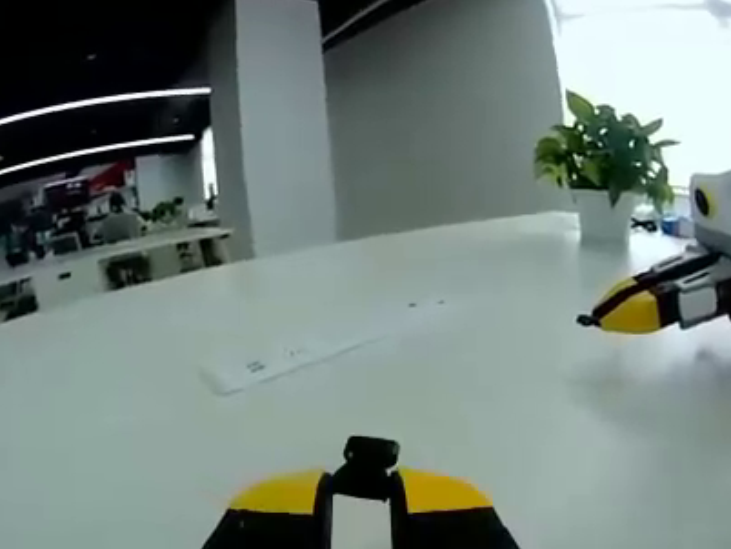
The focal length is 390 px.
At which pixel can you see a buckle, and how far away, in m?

I don't see a buckle.

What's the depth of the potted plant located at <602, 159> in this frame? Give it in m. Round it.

Its depth is about 0.65 metres.

